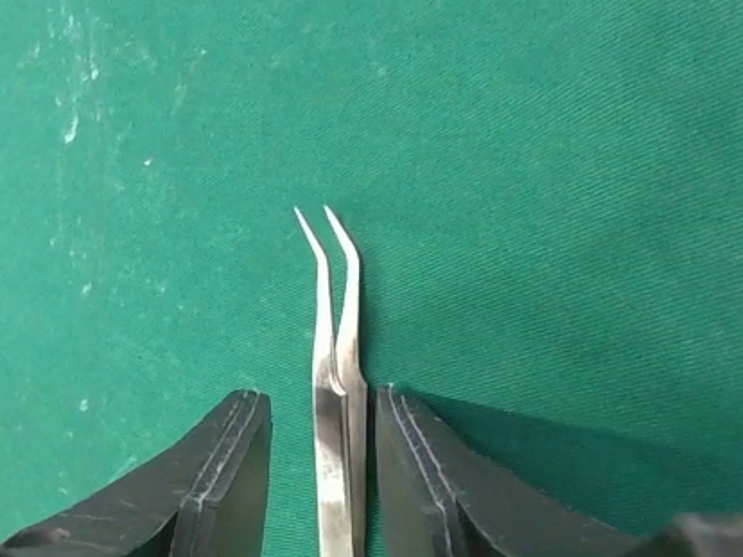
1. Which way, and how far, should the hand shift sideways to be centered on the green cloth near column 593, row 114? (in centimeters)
right by 4.9 cm
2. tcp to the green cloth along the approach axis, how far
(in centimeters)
2.2 cm
